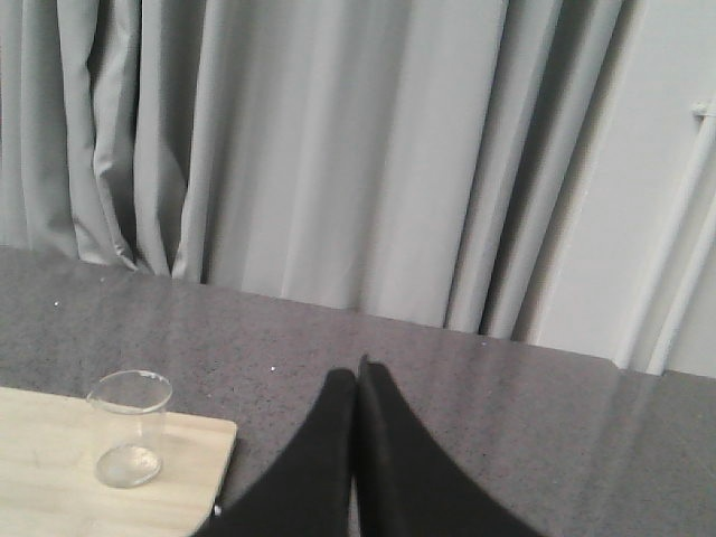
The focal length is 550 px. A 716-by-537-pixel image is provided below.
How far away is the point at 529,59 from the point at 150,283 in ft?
1.84

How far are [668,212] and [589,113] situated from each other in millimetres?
164

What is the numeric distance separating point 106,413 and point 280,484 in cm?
31.8

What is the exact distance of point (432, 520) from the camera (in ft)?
0.21

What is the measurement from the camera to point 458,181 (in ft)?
2.34

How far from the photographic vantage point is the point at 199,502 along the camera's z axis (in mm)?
366

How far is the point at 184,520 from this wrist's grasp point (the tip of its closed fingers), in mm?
291

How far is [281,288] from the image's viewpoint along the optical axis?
0.77m

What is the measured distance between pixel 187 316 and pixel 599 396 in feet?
1.66

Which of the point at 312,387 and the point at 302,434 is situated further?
the point at 312,387

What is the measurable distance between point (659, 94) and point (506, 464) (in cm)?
49.0

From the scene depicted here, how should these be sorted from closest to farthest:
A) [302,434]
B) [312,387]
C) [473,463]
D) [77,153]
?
[302,434] → [473,463] → [312,387] → [77,153]

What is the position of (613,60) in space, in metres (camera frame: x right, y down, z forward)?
(0.312, -0.243, 0.686)

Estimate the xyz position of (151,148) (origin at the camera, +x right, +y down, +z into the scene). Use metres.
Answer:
(-0.264, -0.136, 0.693)

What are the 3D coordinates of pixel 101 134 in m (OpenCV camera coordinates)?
(-0.323, -0.151, 0.686)

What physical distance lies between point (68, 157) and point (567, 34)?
2.135ft

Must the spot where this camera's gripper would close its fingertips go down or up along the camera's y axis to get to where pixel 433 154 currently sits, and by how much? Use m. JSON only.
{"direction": "up", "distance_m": 0.164}

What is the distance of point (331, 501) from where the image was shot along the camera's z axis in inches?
2.67

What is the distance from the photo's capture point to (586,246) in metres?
0.74

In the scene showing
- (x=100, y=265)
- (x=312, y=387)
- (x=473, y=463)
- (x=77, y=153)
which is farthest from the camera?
(x=100, y=265)

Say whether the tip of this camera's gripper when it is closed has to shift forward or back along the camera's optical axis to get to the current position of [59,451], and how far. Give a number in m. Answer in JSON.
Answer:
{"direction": "forward", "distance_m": 0.270}

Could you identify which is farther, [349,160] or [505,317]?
[505,317]

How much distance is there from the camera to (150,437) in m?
0.37

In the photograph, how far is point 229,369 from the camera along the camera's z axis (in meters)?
0.57

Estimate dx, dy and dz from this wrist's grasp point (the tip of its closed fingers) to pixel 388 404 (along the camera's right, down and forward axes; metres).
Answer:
(0.004, -0.007, -0.023)

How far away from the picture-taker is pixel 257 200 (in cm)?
75.7

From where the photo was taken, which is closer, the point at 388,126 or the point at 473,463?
the point at 473,463
